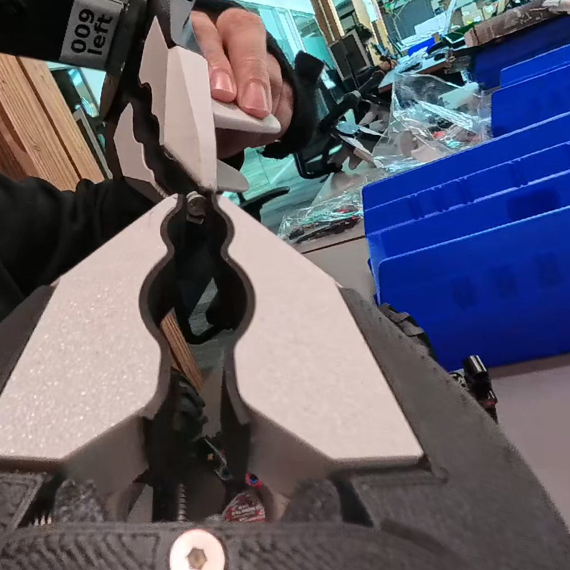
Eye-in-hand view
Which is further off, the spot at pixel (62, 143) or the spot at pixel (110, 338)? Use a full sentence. Given the spot at pixel (62, 143) and the spot at pixel (110, 338), the farther one from the lens is the spot at pixel (62, 143).
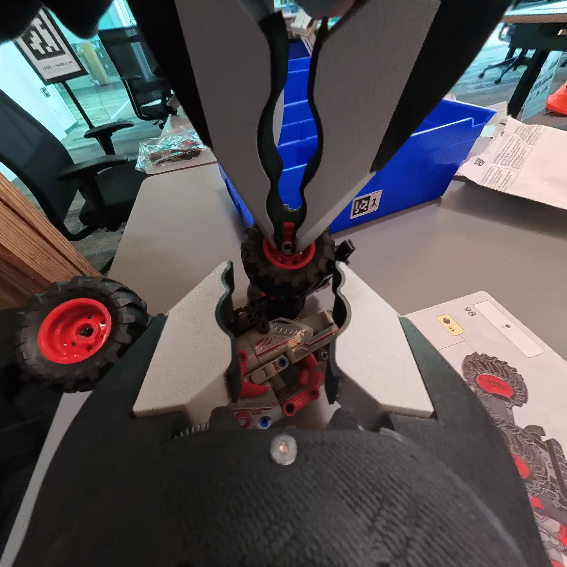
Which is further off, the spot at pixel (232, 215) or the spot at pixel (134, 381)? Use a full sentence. Given the spot at pixel (232, 215) and the spot at pixel (134, 381), the farther one from the lens is the spot at pixel (232, 215).
